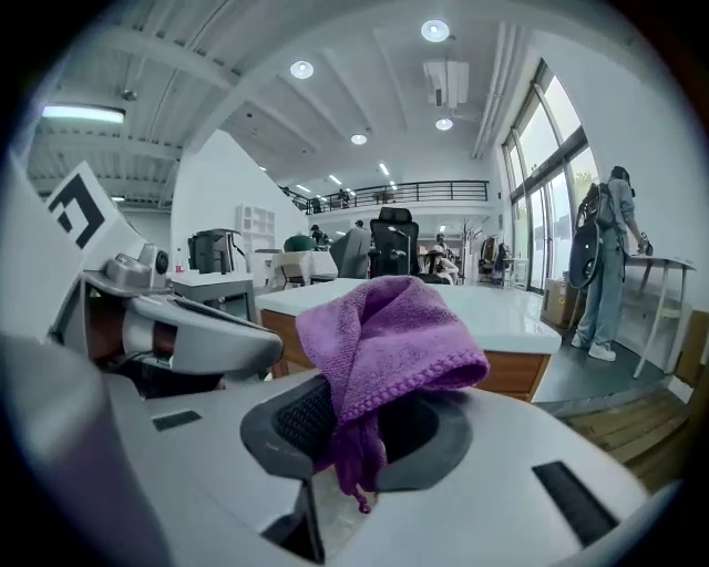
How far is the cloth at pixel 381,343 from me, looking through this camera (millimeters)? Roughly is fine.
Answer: Roughly 83 mm from the viewpoint.
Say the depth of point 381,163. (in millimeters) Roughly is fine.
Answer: Looks like 5027 mm.
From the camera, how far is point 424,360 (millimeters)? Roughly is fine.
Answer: Roughly 64 mm.
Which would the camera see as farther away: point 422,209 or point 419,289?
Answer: That's point 422,209.
